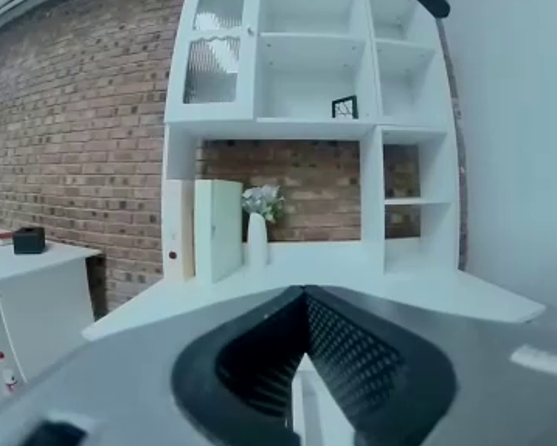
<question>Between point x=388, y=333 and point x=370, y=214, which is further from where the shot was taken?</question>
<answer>Looking at point x=370, y=214 and point x=388, y=333, the one further back is point x=370, y=214.</answer>
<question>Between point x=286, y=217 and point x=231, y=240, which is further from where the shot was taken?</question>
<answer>Looking at point x=231, y=240 and point x=286, y=217, the one further back is point x=286, y=217.</answer>
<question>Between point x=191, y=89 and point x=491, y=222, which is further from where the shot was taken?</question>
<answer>Looking at point x=491, y=222 and point x=191, y=89, the one further back is point x=491, y=222.</answer>
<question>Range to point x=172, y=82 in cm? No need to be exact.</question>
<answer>The range from the camera to point x=172, y=82 is 66 cm.</answer>
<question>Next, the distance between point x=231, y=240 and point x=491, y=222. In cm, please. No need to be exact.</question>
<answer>The estimated distance from point x=491, y=222 to point x=231, y=240 is 114 cm.</answer>
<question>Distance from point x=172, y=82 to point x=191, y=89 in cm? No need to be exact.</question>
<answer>A string stretched from point x=191, y=89 to point x=172, y=82 would measure 7 cm.</answer>
